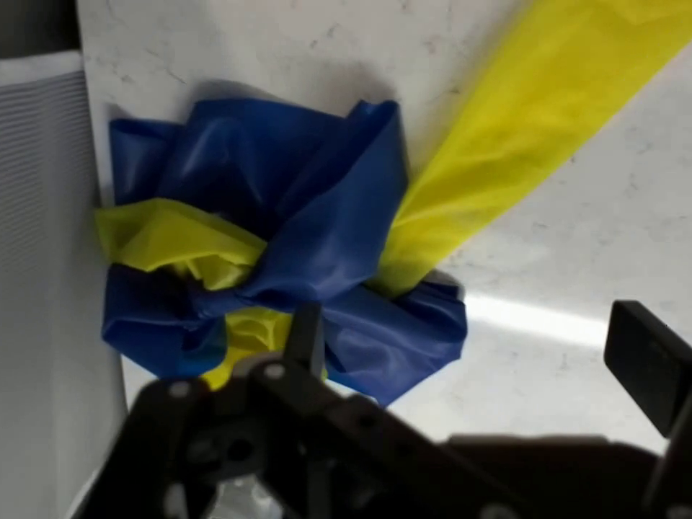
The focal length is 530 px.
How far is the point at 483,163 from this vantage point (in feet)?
0.841

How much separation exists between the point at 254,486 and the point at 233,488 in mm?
17

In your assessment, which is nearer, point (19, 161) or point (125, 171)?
point (19, 161)

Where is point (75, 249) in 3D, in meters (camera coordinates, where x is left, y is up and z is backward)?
(0.149, 0.006, -0.296)

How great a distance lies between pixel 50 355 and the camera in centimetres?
29.5

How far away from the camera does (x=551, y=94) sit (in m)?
0.238

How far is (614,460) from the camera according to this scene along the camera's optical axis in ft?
0.292

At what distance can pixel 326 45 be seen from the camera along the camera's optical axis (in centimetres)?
24.2

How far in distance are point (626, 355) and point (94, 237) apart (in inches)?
11.16

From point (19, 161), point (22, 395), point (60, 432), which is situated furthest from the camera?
point (60, 432)

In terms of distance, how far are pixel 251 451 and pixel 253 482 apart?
34.5cm

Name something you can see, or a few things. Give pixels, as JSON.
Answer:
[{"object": "blue band", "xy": [331, 230]}]

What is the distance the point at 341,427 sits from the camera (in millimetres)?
89

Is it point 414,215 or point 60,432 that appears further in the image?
point 60,432

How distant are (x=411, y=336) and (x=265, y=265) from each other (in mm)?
90

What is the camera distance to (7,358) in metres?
0.257

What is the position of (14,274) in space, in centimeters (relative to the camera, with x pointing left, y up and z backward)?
(15.1, -0.7, -24.8)

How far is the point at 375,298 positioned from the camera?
0.946 ft
